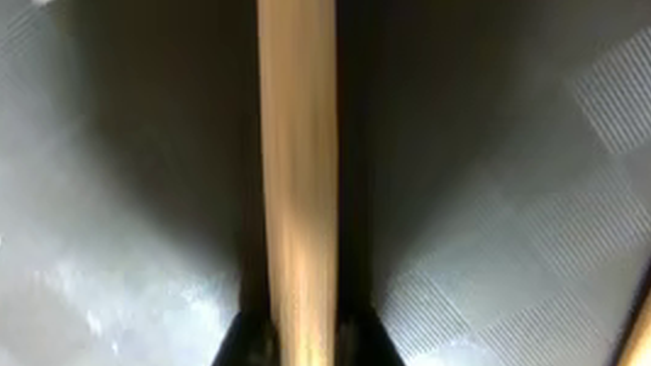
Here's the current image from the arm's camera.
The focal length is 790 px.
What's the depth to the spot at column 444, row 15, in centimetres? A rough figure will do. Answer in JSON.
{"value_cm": 8}
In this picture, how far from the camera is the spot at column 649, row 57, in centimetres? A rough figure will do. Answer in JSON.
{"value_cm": 8}
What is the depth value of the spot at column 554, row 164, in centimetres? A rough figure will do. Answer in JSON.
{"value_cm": 9}
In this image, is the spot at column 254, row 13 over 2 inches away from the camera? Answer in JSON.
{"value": true}
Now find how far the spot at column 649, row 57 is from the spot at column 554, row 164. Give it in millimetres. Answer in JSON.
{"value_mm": 15}
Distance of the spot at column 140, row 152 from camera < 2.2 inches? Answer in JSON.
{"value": false}
